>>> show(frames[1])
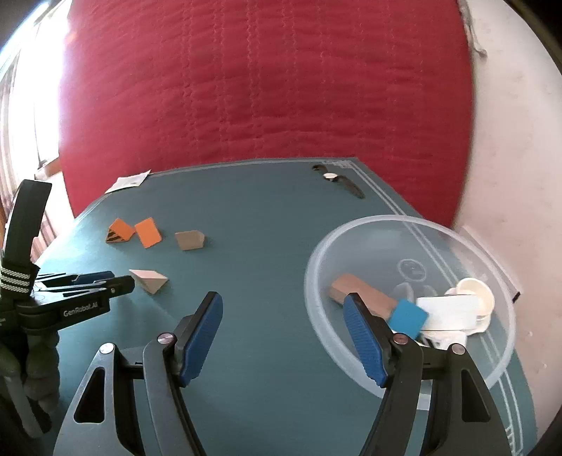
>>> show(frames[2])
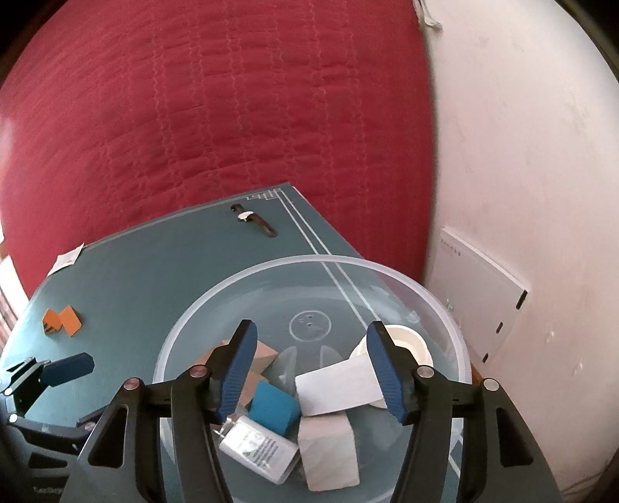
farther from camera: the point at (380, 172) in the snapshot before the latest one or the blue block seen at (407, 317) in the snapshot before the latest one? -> the point at (380, 172) in the snapshot before the latest one
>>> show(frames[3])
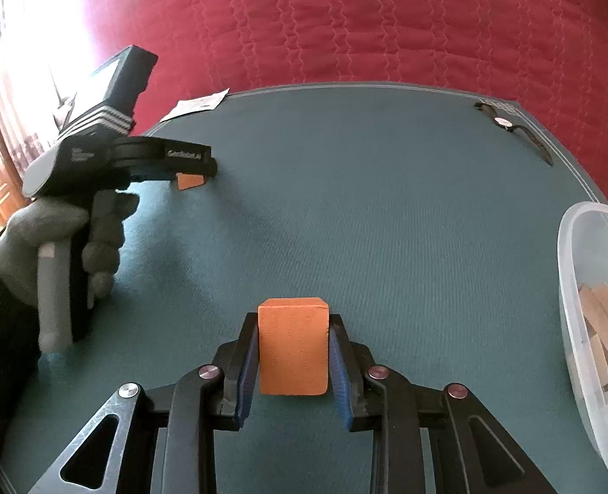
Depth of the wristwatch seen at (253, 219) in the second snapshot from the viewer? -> 38.3 cm
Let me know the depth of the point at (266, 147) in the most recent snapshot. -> 28.9 cm
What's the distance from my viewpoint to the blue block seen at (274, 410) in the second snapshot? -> 12.9 cm
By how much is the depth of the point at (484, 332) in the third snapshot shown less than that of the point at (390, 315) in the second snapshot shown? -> 8.8 cm
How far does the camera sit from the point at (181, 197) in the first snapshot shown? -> 40.6 cm
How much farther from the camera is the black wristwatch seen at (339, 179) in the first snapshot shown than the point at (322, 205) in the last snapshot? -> 22.1 cm
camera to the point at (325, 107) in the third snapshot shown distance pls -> 36.2 cm
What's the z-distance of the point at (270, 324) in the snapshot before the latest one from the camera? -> 21.3 cm
